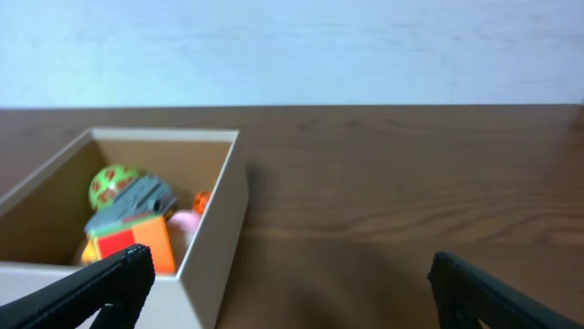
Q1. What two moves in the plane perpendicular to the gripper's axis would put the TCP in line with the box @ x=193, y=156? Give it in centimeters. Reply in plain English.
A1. It's 12cm to the left and 7cm down in the gripper's frame.

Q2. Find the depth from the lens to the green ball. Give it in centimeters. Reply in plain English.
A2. Close to 33cm.

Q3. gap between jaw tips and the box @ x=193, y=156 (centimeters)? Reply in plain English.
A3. approx 29cm

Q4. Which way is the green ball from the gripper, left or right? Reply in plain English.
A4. The green ball? left.

